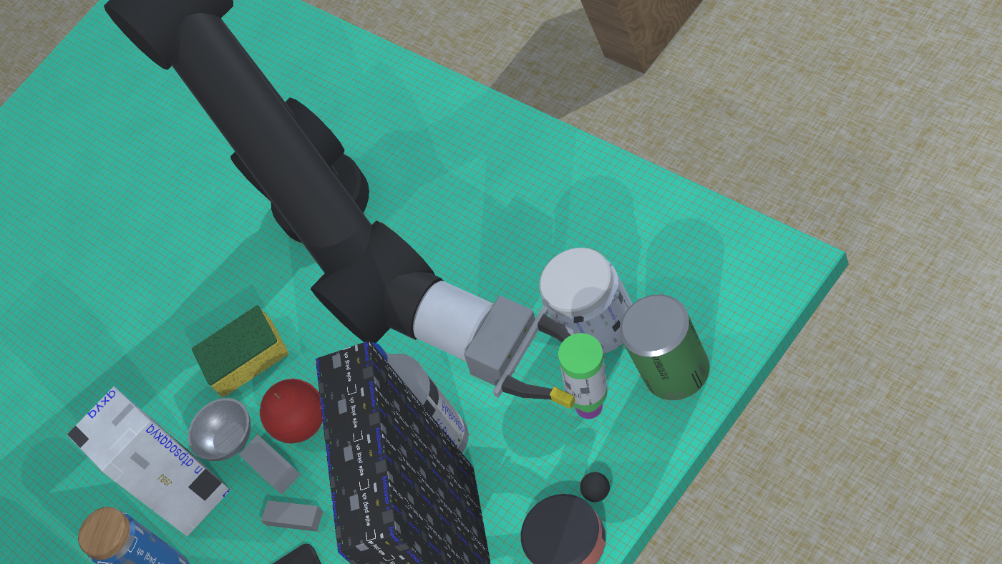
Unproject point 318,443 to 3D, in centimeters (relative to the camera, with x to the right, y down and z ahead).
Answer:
(-21.2, 18.8, 178.5)

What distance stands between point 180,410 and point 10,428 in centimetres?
24.5

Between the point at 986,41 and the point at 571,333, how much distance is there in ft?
4.80

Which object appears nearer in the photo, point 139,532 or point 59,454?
point 139,532

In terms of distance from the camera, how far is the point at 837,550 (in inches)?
94.56

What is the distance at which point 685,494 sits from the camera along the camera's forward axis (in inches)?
99.72

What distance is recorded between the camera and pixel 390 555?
137.7 cm

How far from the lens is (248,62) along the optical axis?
65.70 inches

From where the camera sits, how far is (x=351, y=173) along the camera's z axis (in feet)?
6.35

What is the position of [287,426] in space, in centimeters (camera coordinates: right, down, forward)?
(-24.3, 16.5, 174.3)

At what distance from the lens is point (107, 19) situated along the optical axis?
2.30 meters

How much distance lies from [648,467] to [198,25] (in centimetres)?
67.6

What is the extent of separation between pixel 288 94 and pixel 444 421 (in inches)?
25.08

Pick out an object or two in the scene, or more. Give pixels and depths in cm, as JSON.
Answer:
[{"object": "can", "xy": [562, 532], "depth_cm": 158.6}, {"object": "bowl", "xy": [220, 429], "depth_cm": 183.6}]

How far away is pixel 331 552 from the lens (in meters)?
1.70

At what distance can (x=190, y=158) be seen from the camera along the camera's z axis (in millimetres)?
2093

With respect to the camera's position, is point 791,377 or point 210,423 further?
point 791,377

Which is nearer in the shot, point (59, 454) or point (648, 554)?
point (59, 454)
